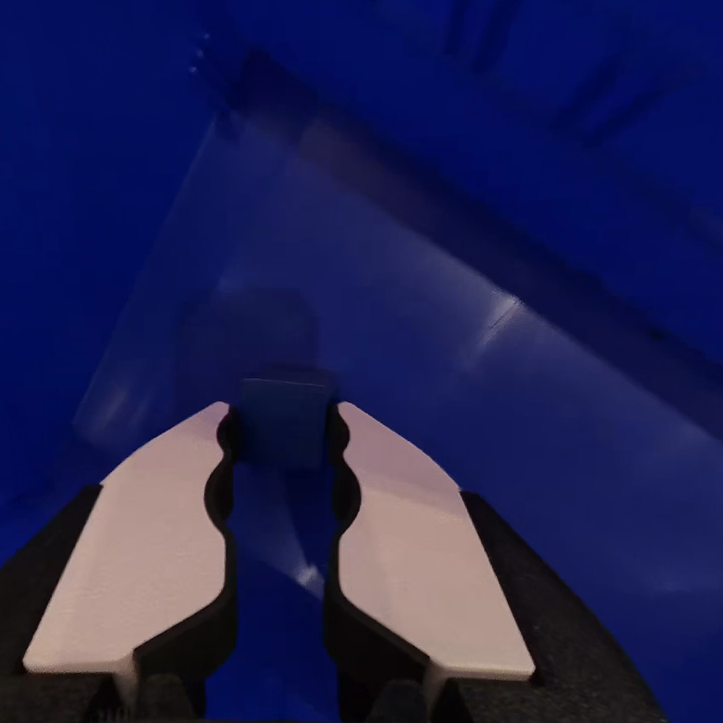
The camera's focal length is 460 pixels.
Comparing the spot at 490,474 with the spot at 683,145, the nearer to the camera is the spot at 683,145.
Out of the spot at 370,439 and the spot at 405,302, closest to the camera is the spot at 370,439.
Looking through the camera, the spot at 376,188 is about 5.9in away.
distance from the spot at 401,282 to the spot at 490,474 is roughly 2.7in
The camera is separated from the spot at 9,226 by 3.9in.
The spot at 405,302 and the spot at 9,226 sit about 4.2in from each other.
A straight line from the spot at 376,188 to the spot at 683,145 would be 3.1in long.
